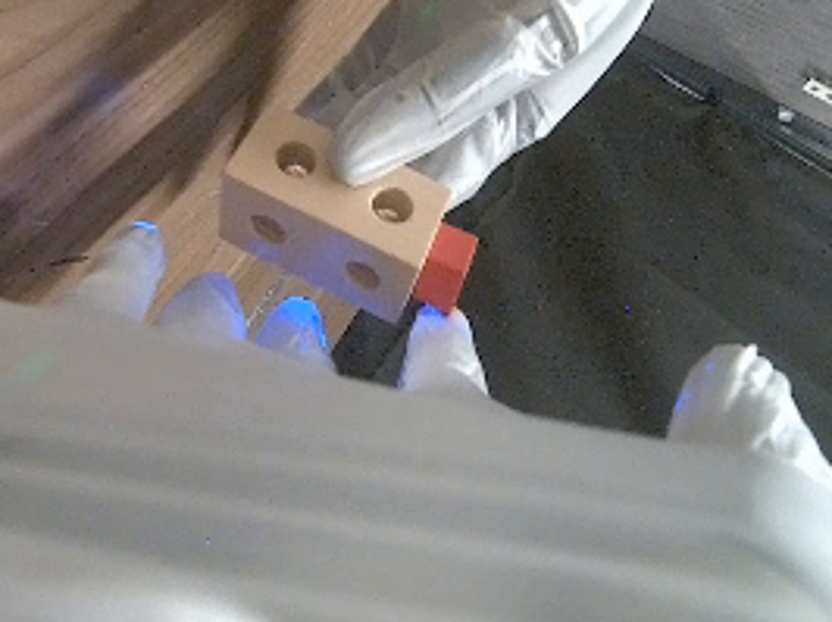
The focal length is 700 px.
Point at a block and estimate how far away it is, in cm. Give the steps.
Location: (345, 235)
Edges: (228, 163), (425, 258)
Apparent size = √((425 − 228)² + (258 − 163)²) = 219 px
Physical size ≈ 6.7 cm
Distance = focal length × physical size ÷ apparent size = 700 × 6.7 ÷ 219 = 21.4 cm
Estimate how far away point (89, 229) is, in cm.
24.7
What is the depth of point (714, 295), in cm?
89.2
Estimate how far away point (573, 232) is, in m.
0.910
